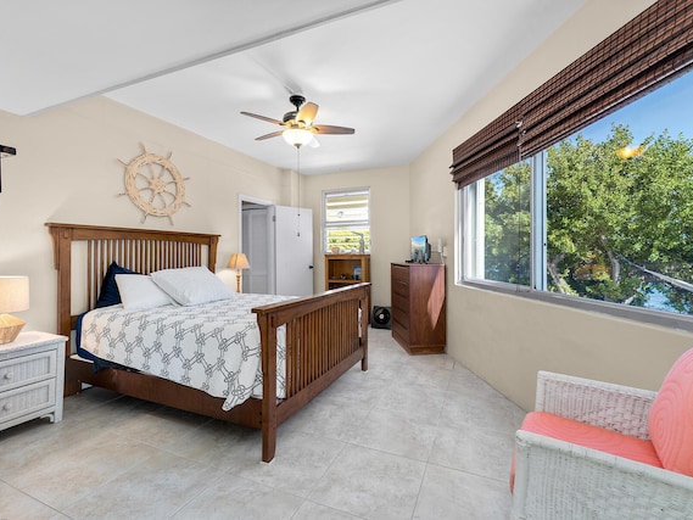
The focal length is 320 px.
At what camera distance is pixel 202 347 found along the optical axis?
1.97 metres

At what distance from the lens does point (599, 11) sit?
1.70 meters

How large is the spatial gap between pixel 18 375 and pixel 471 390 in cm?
319

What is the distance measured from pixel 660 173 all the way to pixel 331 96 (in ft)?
7.70

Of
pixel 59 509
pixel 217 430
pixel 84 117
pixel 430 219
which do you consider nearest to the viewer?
pixel 59 509

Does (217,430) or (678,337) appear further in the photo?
(217,430)

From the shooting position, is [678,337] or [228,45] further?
[228,45]

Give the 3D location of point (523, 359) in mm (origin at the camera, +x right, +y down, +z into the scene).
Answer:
(1297, 733, 2349)

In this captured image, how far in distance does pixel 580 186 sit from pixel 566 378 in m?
1.24

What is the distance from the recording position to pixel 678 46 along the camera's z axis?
1.28 metres

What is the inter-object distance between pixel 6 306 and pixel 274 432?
5.93 ft

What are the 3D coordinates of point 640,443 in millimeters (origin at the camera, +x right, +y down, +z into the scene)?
(1062, 665, 1152)

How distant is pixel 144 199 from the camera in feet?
10.7

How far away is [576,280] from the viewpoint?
6.56 ft

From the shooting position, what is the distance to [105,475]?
1689 mm

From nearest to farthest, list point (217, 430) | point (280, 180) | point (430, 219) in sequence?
point (217, 430), point (430, 219), point (280, 180)

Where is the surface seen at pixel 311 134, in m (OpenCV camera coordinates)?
(-0.29, -1.05, 2.72)

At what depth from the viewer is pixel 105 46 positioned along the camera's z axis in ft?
5.55

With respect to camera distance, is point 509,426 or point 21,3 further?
point 509,426

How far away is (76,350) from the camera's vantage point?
2.68 m

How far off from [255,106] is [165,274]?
69.3 inches

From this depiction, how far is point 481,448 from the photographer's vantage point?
6.18ft

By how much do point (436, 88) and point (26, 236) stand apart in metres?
3.41
